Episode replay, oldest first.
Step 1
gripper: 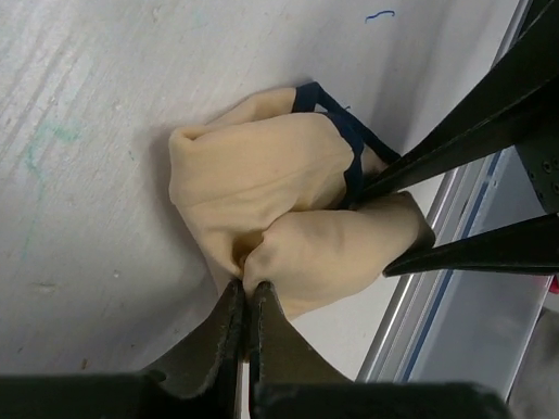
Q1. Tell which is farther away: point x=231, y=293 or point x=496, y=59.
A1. Point x=496, y=59 sits farther back.

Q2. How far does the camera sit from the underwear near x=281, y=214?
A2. I'd say 0.142 m.

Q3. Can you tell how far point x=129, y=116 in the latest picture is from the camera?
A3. Estimated at 0.116 m.

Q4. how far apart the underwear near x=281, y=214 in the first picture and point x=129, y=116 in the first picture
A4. My estimate is 0.056 m.

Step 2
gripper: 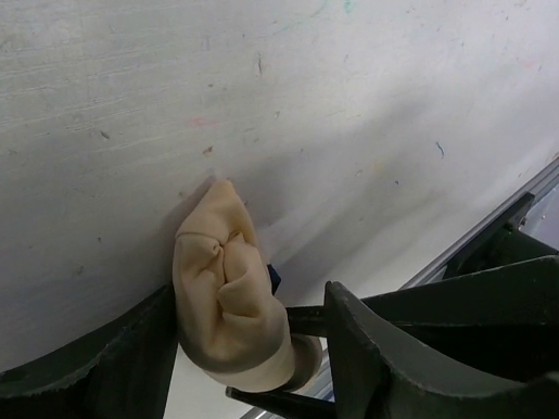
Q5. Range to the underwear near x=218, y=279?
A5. I'd say 0.130 m.

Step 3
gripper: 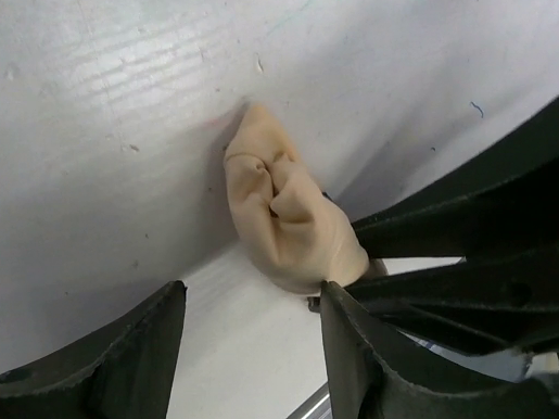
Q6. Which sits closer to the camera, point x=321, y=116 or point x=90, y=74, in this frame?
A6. That's point x=90, y=74.

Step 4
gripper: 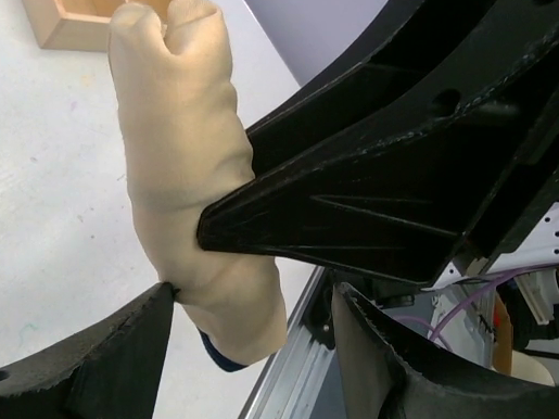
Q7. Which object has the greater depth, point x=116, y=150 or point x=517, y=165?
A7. I'd go with point x=116, y=150.

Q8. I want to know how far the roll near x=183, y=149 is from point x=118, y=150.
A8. Estimated: 0.357 m.

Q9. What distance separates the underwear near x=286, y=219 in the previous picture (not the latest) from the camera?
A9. 0.133 m or so.

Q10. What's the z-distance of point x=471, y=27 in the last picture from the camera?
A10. Close to 0.138 m.

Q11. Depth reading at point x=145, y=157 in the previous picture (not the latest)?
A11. The camera is 0.127 m from point x=145, y=157 in the previous picture (not the latest).

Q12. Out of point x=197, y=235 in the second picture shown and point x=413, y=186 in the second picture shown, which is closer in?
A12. Point x=197, y=235 in the second picture shown, I think.

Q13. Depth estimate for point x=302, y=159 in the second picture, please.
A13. About 0.164 m.

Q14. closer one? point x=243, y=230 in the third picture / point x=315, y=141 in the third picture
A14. Point x=243, y=230 in the third picture sits closer.

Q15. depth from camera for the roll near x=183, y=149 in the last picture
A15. About 0.115 m from the camera.

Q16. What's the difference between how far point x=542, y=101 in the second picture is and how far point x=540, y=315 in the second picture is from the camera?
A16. Looks like 0.244 m.

